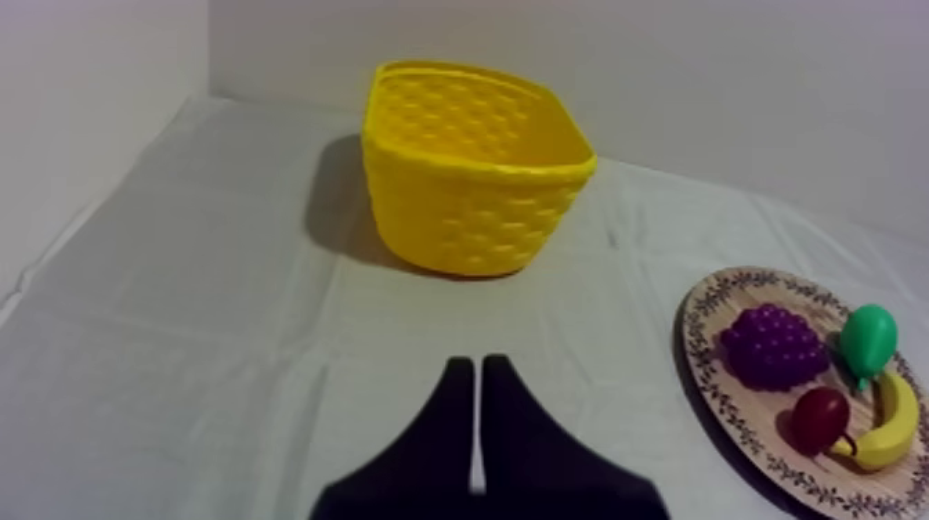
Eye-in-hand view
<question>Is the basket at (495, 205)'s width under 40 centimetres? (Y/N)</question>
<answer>Y</answer>
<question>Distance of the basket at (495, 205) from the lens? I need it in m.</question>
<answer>0.397 metres</answer>
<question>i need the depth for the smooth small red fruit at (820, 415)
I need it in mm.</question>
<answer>335 millimetres</answer>
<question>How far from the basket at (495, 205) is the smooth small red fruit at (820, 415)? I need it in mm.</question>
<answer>306 millimetres</answer>
